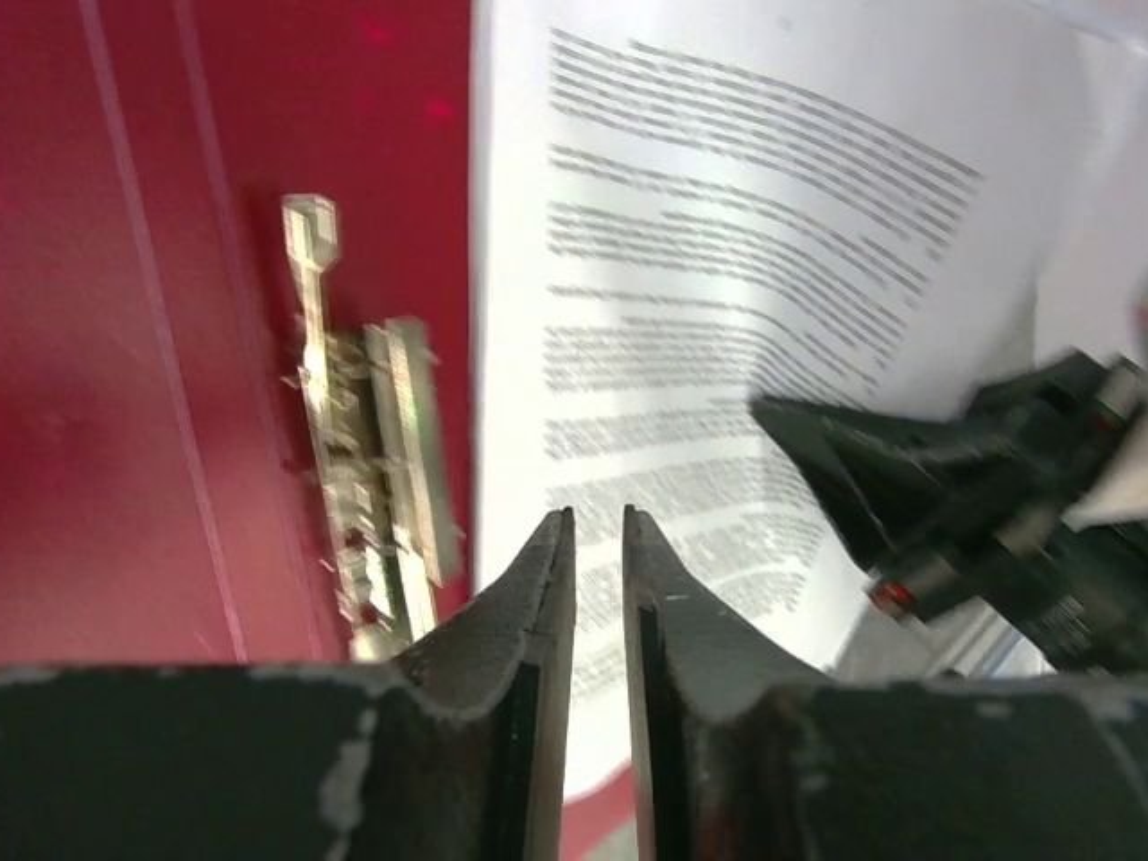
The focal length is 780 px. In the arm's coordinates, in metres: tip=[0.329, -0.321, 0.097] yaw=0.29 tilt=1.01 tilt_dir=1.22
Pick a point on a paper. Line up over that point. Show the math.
Paper: at (782, 171)
Going straight down, the gripper lands at: (408, 479)
Offset right in the picture ~ 0.153 m
Offset up in the picture ~ 0.096 m
Picture right, in the arm's axes = (cos(yaw), sin(yaw)) = (cos(0.29), sin(0.29)) = (0.958, 0.286)
Picture up, in the arm's axes = (-sin(yaw), cos(yaw)) = (-0.286, 0.958)
Move = offset right * picture right + offset up * picture up = 0.153 * (0.958, 0.286) + 0.096 * (-0.286, 0.958) = (0.119, 0.136) m
New position = tip + move = (0.329, -0.321) + (0.119, 0.136) = (0.448, -0.185) m
Distance to move = sqrt(0.119**2 + 0.136**2) = 0.181 m
Lined up before moving (within 0.02 m)? 0.181 >= 0.02, so no
